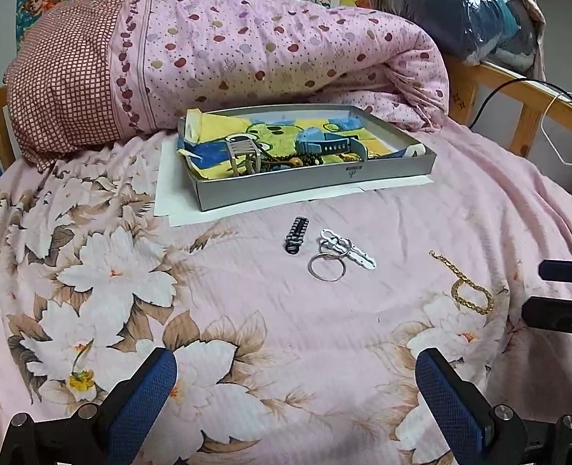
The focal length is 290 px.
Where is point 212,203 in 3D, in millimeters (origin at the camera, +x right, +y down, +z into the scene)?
(-77, -31, 292)

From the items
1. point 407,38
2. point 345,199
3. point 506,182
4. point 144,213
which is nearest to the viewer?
point 144,213

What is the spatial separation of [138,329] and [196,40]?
45.5cm

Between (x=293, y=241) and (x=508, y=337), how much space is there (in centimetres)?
20.9

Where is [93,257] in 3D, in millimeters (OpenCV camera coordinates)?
(-182, 17, 224)

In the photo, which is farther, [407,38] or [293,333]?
[407,38]

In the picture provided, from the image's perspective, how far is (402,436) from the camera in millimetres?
120

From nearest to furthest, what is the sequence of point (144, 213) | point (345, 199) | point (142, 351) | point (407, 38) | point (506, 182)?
1. point (142, 351)
2. point (144, 213)
3. point (345, 199)
4. point (506, 182)
5. point (407, 38)

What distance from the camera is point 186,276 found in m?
0.213

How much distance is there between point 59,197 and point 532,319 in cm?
51.6

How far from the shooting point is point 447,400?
0.228 ft

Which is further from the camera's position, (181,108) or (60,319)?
(181,108)

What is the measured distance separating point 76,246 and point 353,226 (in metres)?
0.284

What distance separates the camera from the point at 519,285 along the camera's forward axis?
19.9 cm

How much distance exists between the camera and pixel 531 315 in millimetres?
116

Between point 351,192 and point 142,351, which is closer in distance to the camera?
point 142,351

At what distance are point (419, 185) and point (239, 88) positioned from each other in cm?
33.4

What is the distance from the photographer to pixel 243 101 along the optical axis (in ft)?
1.590

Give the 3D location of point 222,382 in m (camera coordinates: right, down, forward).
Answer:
(-0.038, 0.086, 0.145)

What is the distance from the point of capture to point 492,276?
0.228 meters

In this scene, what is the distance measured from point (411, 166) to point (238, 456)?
39.1cm

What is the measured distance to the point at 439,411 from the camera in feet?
0.241

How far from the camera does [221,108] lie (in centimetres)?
48.2
